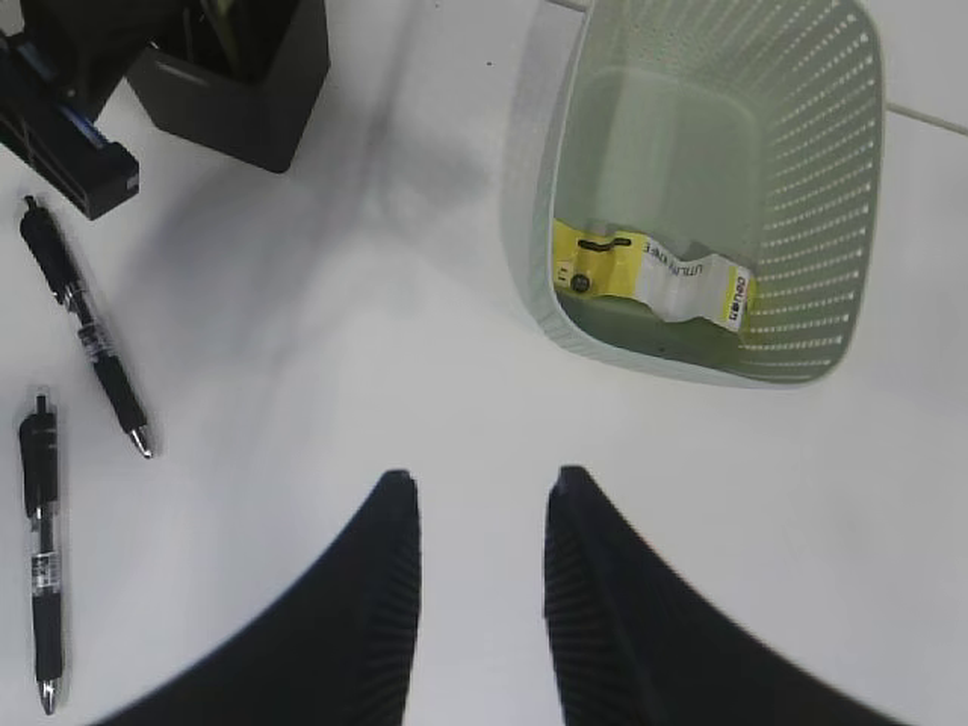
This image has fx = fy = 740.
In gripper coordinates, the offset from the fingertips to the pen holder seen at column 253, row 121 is 100 mm to the left, 20 mm up and 259 mm forward.
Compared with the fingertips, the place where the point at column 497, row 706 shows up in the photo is lower.
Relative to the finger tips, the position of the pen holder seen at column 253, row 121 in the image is higher.
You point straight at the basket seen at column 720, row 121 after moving 153 mm to the right and 3 mm up.
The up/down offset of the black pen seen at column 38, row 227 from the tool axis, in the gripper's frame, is 34 mm down.
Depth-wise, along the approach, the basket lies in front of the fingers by 363 mm.
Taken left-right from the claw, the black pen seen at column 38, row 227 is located 216 mm to the left.
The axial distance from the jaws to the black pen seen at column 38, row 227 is 271 mm.
